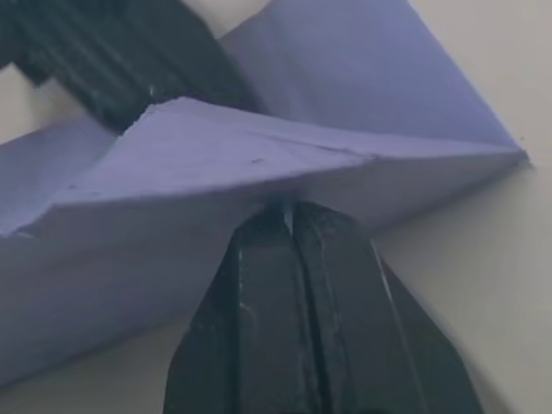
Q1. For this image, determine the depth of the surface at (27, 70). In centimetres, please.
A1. Depth: 15.0 cm.

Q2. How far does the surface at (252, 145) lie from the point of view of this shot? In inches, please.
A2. Roughly 3.4 in.

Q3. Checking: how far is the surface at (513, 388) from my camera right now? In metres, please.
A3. It's 0.103 m away.

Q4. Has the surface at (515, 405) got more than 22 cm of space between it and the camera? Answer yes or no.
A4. no

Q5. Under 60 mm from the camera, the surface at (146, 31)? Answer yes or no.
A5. no

